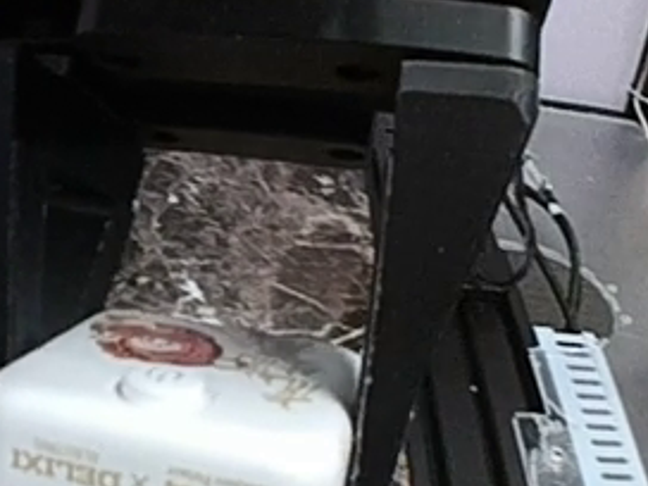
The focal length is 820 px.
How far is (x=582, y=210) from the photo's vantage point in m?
0.589

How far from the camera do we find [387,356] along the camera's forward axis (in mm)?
120

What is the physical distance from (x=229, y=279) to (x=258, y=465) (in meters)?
0.365

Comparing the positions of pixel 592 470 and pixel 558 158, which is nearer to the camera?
pixel 592 470

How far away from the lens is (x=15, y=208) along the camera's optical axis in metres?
0.131

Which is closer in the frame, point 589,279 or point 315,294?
point 315,294

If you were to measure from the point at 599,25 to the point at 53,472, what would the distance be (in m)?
0.709

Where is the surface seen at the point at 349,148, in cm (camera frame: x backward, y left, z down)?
(-16.5, -0.5, -1.9)

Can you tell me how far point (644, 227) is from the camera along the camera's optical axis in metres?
0.586

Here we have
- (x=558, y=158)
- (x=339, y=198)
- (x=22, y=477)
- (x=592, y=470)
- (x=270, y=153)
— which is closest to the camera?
(x=22, y=477)

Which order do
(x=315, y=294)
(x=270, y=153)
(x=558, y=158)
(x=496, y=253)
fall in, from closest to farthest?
(x=270, y=153), (x=315, y=294), (x=496, y=253), (x=558, y=158)

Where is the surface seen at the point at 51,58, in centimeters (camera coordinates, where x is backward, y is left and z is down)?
(-13.3, 4.5, -3.3)

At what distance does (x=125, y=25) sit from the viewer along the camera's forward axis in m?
0.123

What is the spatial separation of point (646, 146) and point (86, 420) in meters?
0.700

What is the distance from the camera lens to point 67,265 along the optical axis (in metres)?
0.151

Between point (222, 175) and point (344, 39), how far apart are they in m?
0.452

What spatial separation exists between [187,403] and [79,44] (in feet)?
0.206

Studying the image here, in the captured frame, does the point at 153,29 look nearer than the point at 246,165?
Yes

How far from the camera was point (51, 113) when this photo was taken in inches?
5.46

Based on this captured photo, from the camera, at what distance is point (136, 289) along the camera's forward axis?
448 millimetres

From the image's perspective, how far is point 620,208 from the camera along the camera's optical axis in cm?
60.4

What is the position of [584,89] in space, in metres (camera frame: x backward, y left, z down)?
(-0.747, -0.249, -0.148)
